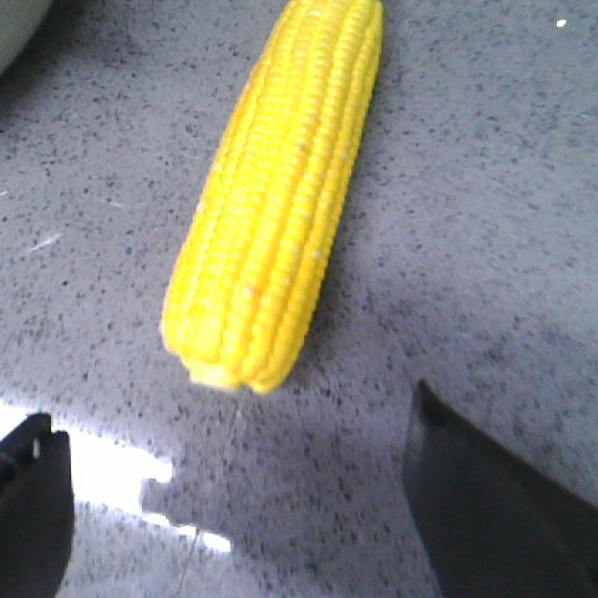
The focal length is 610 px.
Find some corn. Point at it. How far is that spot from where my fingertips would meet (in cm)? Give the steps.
Where the fingertips would meet: at (238, 452), depth ≈ 11.7 cm
Corn: at (277, 201), depth ≈ 20.0 cm
Ahead = object depth - fingertip depth = 20.0 - 11.7 = 8.3 cm
Right of the fingertips ≈ 1.5 cm
Down from the fingertips ≈ -5.9 cm
Distance = √(ahead² + right² + down²) = √(8.3² + 1.5² + (-5.9)²) = 10.3 cm
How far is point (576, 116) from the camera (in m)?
0.249
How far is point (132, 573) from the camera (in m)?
0.221
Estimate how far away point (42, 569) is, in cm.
10.2
